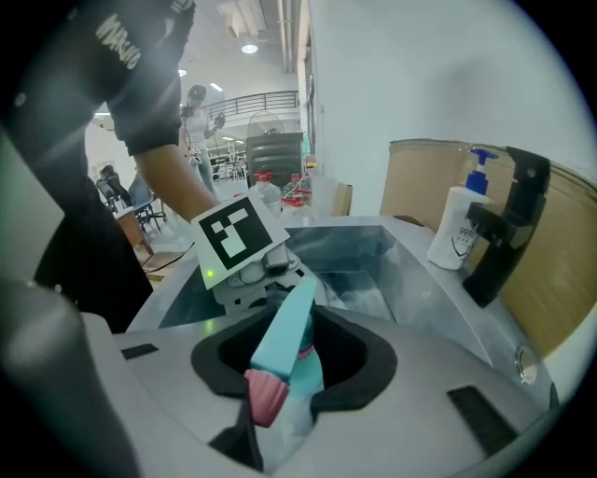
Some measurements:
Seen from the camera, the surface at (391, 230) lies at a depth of 27 cm.
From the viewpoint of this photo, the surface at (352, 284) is 32 cm away.
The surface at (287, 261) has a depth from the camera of 14 cm.
